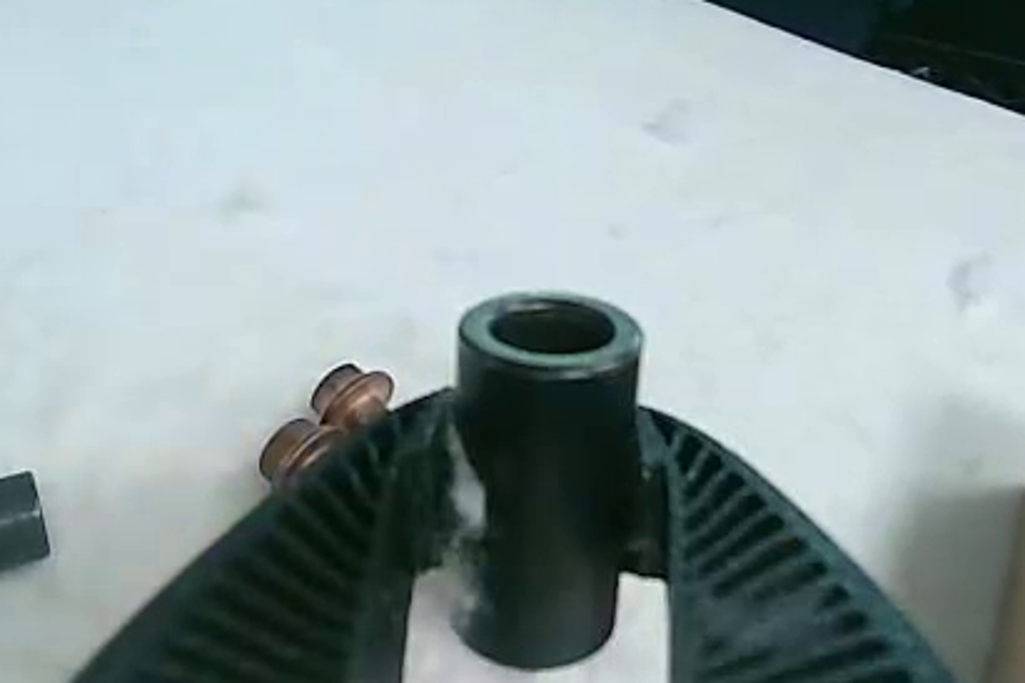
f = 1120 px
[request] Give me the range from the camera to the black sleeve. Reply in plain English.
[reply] It's 120 mm away.
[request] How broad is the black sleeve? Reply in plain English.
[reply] Close to 21 mm.
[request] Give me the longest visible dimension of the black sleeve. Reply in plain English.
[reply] 45 mm.
